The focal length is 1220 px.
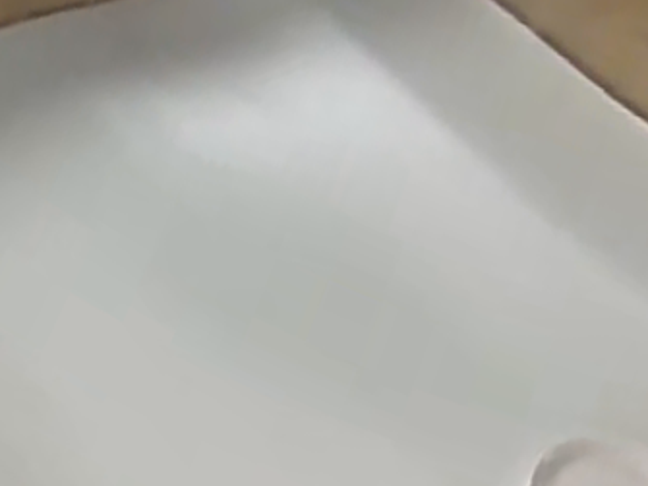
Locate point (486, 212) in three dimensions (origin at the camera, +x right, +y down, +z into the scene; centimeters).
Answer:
(9.2, -1.8, 69.4)

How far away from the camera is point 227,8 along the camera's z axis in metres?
0.717

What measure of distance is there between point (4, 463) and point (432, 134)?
0.319 m

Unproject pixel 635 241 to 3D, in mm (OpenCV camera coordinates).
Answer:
(175, -1, 683)

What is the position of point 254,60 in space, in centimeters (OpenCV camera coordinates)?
(-4.0, -10.5, 70.8)

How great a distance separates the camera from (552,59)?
2.473 feet

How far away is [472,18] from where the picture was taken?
2.544 ft

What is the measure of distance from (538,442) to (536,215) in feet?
0.458

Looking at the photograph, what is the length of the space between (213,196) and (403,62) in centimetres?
16.3

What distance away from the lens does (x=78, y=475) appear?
1.786 feet

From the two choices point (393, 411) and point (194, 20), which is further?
point (194, 20)

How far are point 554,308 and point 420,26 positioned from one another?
0.689 ft

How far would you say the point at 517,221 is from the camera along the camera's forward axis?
0.689m

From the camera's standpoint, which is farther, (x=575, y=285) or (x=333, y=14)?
(x=333, y=14)

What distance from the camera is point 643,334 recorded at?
25.38 inches

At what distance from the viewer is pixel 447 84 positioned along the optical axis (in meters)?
0.742

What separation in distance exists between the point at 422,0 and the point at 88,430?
365 millimetres

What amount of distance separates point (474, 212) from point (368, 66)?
11.4 cm

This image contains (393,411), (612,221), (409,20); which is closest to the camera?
(393,411)

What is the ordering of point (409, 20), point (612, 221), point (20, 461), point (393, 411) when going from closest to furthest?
point (20, 461) → point (393, 411) → point (612, 221) → point (409, 20)

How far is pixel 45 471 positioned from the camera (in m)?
0.536

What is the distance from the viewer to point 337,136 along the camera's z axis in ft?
2.301
